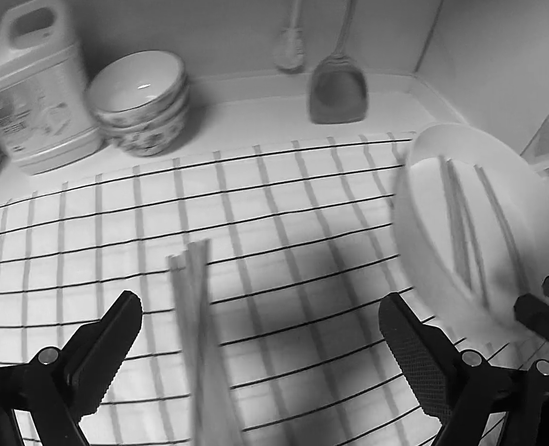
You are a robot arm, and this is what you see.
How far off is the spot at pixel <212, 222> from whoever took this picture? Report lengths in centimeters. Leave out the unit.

30.5

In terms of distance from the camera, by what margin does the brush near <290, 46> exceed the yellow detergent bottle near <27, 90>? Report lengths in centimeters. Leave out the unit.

15.6

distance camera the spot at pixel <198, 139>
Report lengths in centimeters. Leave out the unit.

37.4

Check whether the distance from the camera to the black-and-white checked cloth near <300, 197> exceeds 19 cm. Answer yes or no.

yes

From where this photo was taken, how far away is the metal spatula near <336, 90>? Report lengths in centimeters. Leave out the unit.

36.8

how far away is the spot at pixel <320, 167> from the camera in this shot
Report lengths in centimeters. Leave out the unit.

35.5

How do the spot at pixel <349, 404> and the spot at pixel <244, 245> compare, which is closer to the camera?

spot at pixel <349, 404>

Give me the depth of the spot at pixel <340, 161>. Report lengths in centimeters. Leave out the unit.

36.3

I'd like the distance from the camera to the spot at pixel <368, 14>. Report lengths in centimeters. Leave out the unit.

36.6

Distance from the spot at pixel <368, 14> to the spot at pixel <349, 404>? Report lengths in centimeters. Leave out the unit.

50.9

